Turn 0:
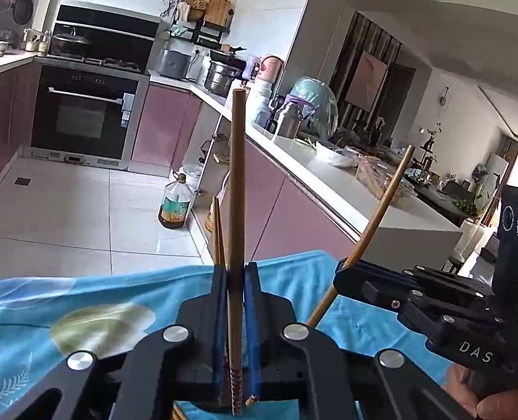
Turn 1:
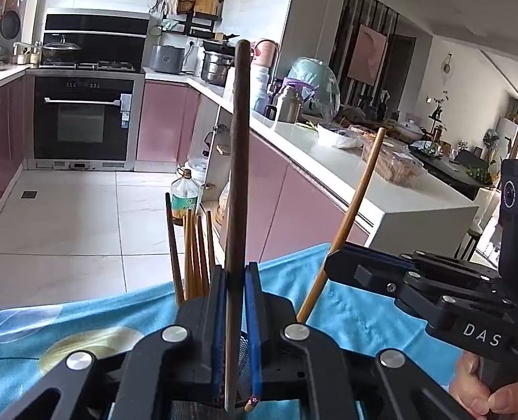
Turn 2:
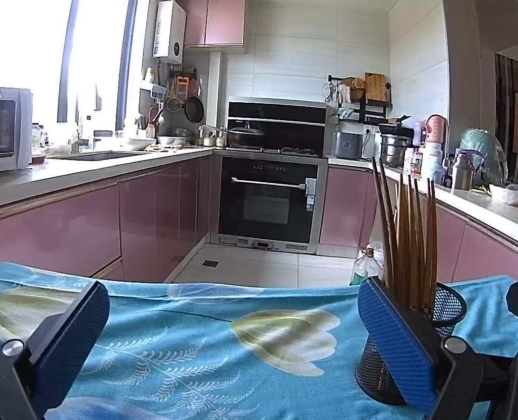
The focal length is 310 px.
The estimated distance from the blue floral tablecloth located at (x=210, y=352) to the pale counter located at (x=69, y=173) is 0.75 metres.
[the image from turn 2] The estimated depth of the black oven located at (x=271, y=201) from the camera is 2.51 metres.
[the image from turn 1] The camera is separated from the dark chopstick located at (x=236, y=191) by 0.11 metres.
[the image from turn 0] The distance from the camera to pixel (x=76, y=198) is 1.77 metres.
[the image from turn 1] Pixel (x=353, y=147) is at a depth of 1.11 metres.
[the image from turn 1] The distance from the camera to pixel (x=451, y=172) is 1.83 metres.
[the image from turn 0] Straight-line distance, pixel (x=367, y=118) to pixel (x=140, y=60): 2.98 metres.
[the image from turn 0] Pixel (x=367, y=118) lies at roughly 3.91 metres from the camera.
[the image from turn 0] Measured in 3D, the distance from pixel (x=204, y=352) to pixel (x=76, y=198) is 2.05 metres.
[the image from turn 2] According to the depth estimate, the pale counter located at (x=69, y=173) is 0.79 metres from the camera.
